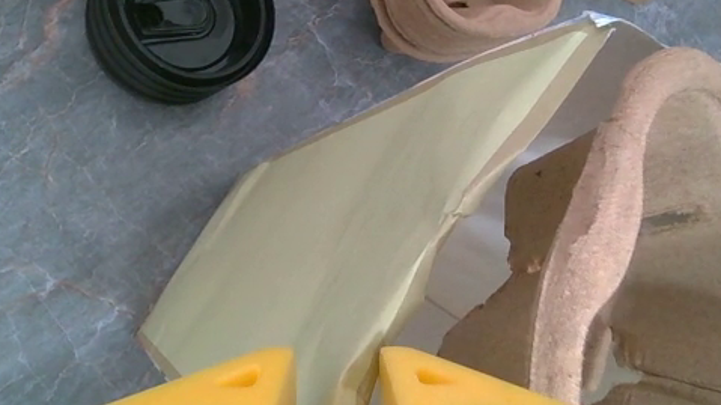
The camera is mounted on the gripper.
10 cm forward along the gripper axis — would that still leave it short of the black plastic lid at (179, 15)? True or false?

True

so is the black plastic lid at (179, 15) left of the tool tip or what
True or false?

True

